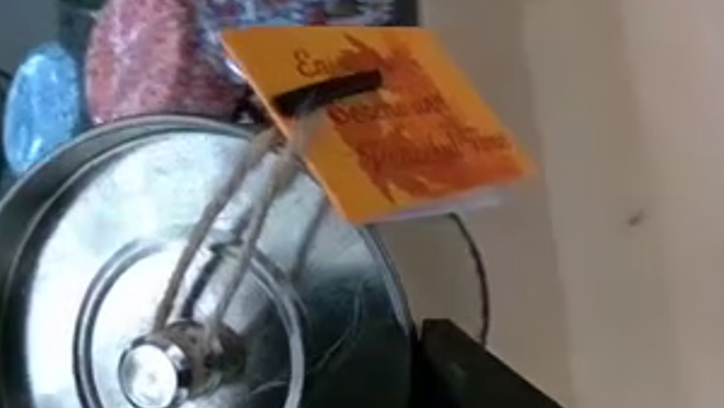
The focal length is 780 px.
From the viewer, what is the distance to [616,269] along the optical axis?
0.340m

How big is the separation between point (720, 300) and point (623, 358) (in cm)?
4.6

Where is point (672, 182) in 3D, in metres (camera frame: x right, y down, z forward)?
(0.128, -0.009, 0.328)

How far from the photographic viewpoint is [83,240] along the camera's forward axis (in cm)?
14.6

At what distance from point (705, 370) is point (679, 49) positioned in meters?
0.132

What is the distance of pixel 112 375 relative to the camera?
0.460 ft

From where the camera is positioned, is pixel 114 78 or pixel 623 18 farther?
pixel 623 18

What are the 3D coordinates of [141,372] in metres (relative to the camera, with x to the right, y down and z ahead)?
(-0.037, 0.028, 0.127)

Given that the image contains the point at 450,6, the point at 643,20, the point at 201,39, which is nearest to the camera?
the point at 201,39

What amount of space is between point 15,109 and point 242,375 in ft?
0.819

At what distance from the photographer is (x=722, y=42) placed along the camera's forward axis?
32.0cm

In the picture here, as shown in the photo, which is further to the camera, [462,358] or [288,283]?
[288,283]

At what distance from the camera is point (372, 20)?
0.239m

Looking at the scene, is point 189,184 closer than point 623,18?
Yes

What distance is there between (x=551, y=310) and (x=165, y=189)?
0.255 metres

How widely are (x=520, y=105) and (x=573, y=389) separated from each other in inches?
5.28

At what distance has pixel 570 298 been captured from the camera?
1.156ft

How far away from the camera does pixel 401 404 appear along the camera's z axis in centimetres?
7.8

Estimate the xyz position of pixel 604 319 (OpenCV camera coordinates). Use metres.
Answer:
(0.105, 0.050, 0.341)

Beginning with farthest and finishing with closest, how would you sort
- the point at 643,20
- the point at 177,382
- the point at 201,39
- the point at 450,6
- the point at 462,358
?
1. the point at 450,6
2. the point at 643,20
3. the point at 201,39
4. the point at 177,382
5. the point at 462,358

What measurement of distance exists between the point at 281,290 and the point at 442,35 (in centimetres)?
30.2

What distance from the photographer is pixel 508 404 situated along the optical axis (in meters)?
0.078

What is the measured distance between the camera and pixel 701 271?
0.318 metres
